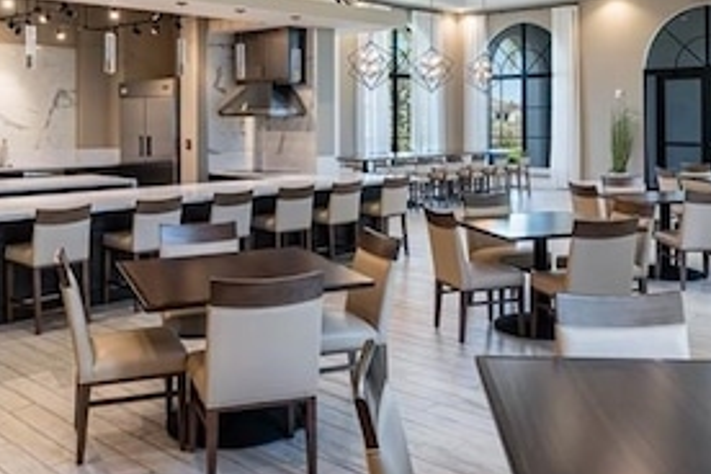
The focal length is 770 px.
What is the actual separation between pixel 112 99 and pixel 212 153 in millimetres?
2747

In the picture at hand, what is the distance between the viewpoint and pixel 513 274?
17.7ft

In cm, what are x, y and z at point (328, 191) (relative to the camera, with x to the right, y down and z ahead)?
(-27, -48, 777)

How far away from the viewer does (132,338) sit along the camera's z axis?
3.91 m

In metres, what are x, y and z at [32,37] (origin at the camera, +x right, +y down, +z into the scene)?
(-3.10, -1.92, 7.18)

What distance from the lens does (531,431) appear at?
188 centimetres

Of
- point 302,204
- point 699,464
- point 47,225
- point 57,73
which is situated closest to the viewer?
point 699,464

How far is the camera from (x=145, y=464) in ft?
12.0

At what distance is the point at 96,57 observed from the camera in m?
11.4

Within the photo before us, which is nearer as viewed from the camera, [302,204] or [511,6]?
[302,204]

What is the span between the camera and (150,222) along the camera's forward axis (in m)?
6.20

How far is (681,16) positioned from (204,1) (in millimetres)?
9787

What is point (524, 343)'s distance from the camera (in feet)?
18.0

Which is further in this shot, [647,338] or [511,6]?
[511,6]

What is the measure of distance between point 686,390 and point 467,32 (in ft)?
49.9

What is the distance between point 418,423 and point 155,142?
7598mm

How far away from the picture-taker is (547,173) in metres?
15.6

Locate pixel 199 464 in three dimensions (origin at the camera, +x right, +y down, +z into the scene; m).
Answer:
(-0.70, 1.00, 3.67)

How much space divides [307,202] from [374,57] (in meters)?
5.44

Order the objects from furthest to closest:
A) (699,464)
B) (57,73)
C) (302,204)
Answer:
(57,73) → (302,204) → (699,464)

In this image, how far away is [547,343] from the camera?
548 cm

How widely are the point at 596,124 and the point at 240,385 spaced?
42.3ft
